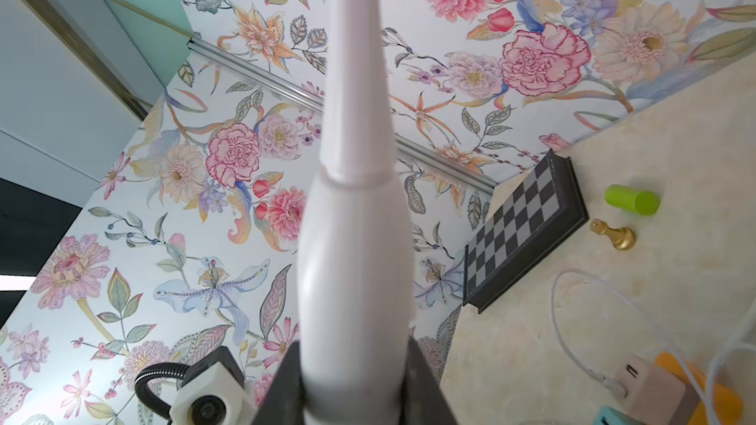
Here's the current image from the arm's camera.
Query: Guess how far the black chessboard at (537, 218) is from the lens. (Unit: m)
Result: 0.603 metres.
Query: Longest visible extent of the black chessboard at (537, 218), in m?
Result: 0.315 metres.
